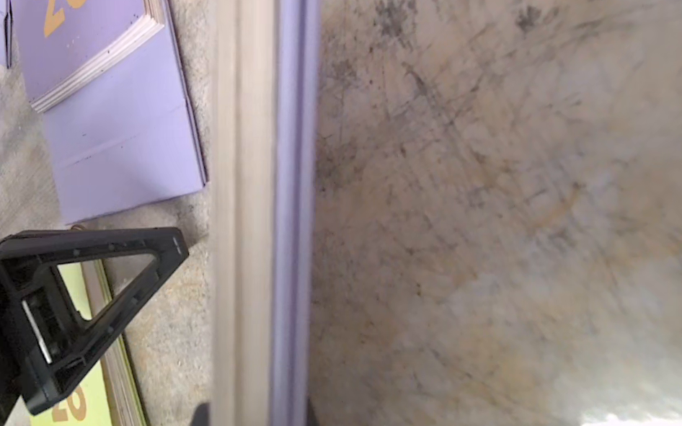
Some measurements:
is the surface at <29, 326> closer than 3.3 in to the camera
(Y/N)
N
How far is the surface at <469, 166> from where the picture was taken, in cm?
I'd say 15.8 cm.
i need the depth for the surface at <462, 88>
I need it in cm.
That's 15.5 cm.
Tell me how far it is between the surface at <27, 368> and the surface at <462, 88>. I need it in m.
Just about 0.191 m.
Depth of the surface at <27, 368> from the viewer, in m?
Around 0.182 m.
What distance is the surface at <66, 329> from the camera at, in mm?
Depth: 198 mm.
